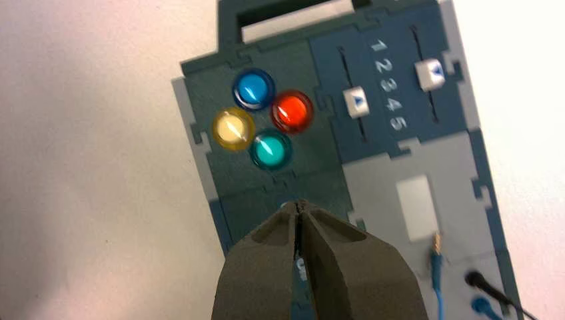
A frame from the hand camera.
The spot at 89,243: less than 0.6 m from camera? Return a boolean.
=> true
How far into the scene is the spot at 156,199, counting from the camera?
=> It's about 0.315 m away.
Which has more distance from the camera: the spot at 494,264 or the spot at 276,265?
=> I think the spot at 494,264.
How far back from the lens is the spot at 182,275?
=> That's 0.322 m.
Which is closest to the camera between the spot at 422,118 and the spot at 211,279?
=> The closer one is the spot at 422,118.
